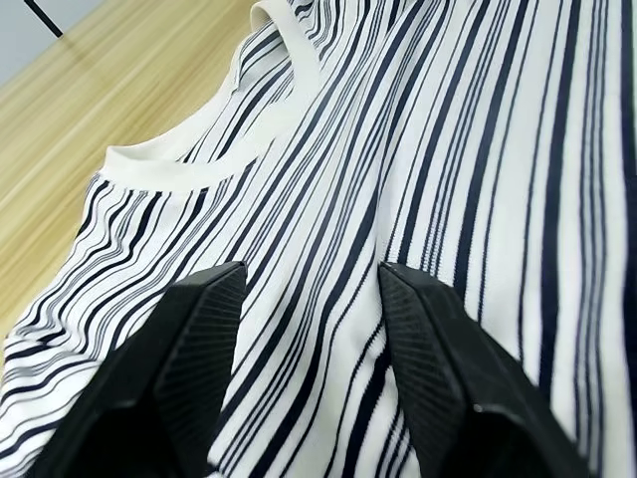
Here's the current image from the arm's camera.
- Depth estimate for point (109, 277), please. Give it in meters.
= 0.18
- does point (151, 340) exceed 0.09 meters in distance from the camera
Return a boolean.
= False
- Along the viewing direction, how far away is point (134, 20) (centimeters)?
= 41
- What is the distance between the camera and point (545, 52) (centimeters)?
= 11
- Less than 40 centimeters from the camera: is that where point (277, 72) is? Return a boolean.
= True
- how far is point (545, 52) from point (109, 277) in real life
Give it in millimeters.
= 238
